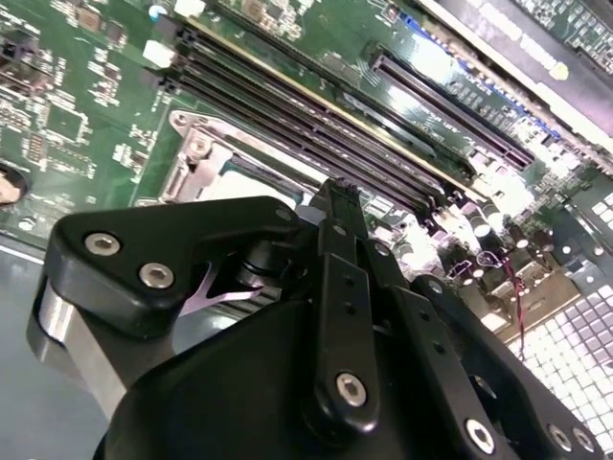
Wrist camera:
Of the spot at (475, 329) and the spot at (90, 299), the camera is closer to the spot at (90, 299).
Between the spot at (45, 392) and the spot at (74, 43), the one that comes first in depth is the spot at (74, 43).
distance from the spot at (136, 26) to the spot at (118, 136) is roughly 5.1 cm
The range from the camera to the spot at (118, 136) is 17.6 cm.
